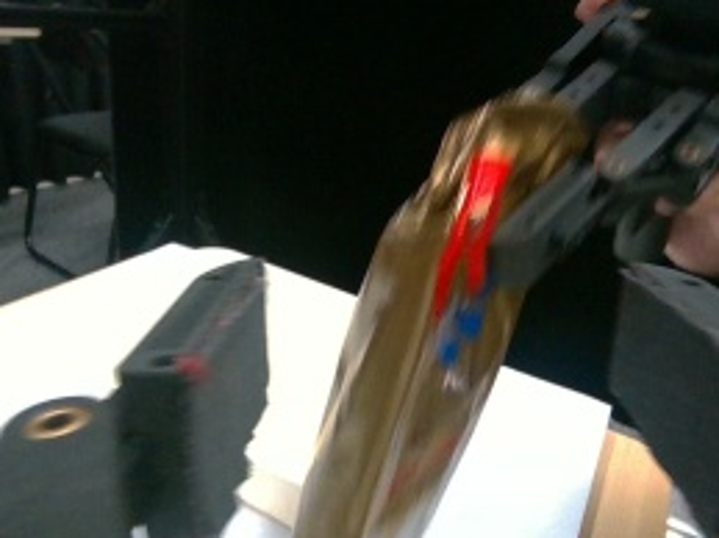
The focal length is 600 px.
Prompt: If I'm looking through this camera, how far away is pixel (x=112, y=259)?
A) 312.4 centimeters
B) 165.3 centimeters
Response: B)

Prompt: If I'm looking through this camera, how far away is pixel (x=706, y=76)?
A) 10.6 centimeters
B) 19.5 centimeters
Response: B)

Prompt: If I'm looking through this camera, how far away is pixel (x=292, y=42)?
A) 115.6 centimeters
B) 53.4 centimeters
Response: A)

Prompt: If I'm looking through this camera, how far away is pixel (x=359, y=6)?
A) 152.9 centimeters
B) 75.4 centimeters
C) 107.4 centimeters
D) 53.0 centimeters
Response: C)

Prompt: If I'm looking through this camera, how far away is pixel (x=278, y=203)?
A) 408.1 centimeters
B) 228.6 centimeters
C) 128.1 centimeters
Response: C)

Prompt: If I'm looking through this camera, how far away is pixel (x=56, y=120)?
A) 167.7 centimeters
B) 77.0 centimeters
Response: A)

